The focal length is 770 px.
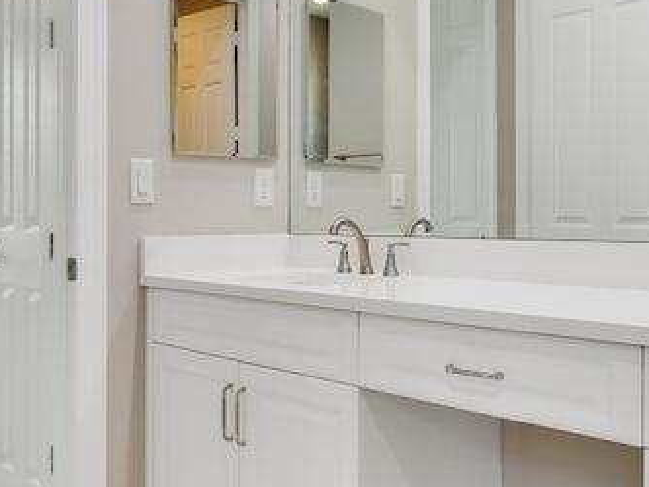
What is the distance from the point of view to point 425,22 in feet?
6.95

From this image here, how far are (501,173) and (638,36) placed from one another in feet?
1.55

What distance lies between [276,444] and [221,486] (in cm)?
25

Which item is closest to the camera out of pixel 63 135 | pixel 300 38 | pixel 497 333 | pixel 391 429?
pixel 497 333

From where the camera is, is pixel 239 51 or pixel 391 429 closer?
pixel 391 429

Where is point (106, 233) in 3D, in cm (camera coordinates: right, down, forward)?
(-54, -3, 205)

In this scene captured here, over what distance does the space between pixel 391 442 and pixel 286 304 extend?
37 centimetres

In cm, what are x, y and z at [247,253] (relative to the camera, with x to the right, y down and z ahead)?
(-22, 3, 235)

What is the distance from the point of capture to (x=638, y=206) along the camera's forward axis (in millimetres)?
1610

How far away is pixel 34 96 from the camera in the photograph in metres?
2.39

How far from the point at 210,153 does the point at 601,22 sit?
114cm

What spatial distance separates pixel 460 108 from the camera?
201 centimetres

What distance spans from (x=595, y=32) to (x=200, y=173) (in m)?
1.15

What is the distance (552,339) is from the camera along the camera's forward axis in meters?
1.21

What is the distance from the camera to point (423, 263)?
2080 millimetres

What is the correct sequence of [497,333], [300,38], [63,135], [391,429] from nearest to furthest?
[497,333], [391,429], [63,135], [300,38]

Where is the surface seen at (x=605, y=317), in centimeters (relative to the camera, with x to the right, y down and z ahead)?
(44, 12, 116)

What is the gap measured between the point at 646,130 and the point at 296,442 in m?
1.01

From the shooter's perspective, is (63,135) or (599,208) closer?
(599,208)

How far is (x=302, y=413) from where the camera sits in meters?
1.65

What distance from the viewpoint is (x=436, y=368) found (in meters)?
1.39

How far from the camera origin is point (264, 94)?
2.42m

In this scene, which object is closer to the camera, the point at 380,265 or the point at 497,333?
the point at 497,333
